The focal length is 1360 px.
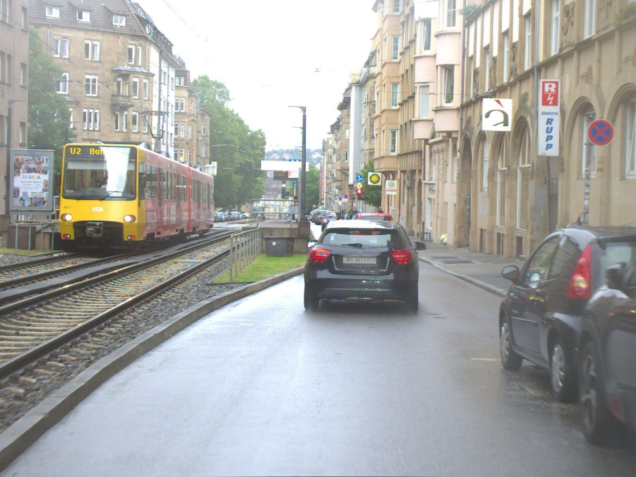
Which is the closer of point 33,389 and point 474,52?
point 33,389

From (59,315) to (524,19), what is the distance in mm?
26741

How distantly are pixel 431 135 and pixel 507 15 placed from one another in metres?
21.5

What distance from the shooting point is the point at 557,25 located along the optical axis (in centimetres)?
3697

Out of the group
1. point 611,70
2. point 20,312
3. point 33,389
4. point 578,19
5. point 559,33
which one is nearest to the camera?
point 33,389

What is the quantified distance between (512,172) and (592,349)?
3779 centimetres

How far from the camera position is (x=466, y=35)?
57.6 metres

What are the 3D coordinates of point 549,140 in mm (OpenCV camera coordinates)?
(6450, -2717, 37838)

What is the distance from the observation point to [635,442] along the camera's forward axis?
885 centimetres

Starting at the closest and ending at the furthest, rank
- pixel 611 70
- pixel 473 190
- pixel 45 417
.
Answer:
pixel 45 417
pixel 611 70
pixel 473 190

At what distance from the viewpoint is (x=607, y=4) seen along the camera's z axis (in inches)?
1249

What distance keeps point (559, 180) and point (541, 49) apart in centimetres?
524

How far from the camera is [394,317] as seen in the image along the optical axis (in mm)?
20053

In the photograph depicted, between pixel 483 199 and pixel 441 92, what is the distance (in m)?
13.7

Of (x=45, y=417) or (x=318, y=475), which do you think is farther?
(x=45, y=417)

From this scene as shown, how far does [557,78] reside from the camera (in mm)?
37017

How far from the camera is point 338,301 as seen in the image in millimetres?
20413

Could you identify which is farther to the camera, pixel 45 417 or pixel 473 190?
pixel 473 190

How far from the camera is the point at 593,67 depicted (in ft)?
106

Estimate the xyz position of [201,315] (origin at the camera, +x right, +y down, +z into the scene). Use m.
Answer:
(-1.57, 1.03, 18.31)

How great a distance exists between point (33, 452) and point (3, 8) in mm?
66021

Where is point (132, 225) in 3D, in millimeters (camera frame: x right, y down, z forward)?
(-5866, -388, 43012)

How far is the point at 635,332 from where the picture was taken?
8.33m
